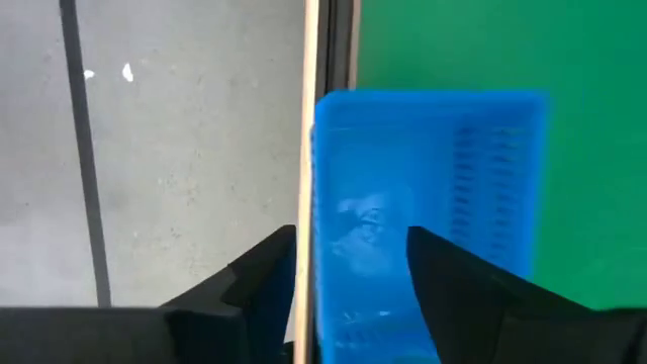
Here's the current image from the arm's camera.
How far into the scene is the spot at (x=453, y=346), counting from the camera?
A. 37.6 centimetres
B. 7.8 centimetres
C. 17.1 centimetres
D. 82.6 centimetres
B. 7.8 centimetres
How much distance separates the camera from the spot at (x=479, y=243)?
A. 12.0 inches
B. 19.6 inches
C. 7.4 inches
C. 7.4 inches
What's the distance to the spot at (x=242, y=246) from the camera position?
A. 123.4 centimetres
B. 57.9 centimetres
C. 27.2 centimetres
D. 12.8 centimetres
A. 123.4 centimetres
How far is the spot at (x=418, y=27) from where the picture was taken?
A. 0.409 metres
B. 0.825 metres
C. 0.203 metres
C. 0.203 metres
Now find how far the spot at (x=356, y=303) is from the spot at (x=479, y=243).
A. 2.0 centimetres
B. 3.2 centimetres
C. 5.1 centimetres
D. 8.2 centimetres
D. 8.2 centimetres
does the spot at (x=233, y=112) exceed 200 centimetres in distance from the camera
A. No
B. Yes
A. No
